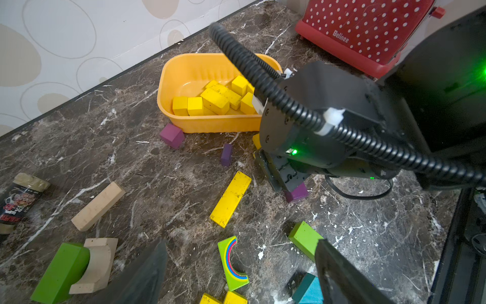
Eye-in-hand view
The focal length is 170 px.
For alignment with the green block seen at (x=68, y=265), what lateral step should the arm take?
Should be 22.9 cm left.
